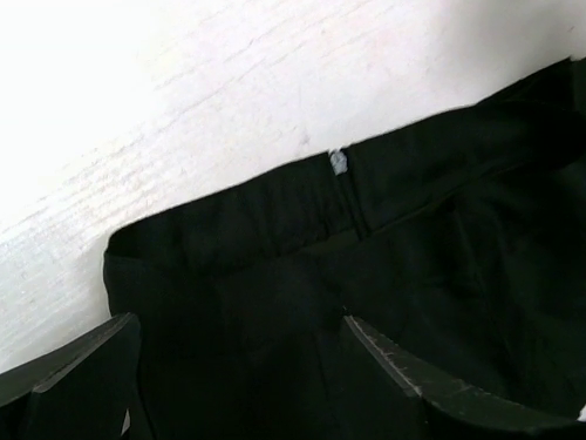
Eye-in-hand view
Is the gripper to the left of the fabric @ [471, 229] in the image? Yes.
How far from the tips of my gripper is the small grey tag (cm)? Around 12.4 cm.
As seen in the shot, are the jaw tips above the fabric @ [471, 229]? No.
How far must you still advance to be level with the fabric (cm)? Around 9.7 cm.
